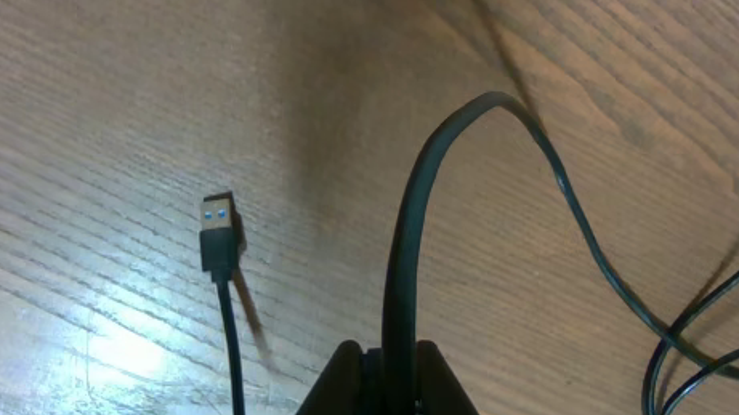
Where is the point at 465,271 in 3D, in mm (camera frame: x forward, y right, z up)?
(256, 47, -31)

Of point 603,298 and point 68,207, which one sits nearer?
point 68,207

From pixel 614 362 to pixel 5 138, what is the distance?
307 mm

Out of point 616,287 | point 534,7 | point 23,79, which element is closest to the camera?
point 23,79

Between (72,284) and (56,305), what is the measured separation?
1.0 centimetres

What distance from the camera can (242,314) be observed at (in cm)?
23.5

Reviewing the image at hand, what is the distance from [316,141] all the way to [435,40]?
7.3 cm

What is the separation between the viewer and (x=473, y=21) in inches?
9.54

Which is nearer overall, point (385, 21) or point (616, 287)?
point (385, 21)

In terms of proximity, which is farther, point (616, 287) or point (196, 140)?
point (616, 287)

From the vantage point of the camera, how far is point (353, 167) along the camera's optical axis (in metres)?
0.24

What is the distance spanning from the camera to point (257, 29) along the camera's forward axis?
22.3 cm

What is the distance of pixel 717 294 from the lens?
28.8 centimetres

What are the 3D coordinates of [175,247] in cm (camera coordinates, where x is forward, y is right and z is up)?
(22.6, -8.3, -1.7)

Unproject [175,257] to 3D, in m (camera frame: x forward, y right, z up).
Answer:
(0.226, -0.083, -0.021)

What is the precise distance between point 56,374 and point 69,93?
0.12 m

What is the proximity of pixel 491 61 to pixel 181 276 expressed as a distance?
172 millimetres

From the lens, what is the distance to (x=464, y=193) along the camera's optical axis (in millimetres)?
251

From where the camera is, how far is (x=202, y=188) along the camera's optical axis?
0.23 meters

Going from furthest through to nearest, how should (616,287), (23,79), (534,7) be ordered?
(616,287), (534,7), (23,79)

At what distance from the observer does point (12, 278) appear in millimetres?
214

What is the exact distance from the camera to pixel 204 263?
0.744 feet

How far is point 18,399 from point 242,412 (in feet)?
0.30
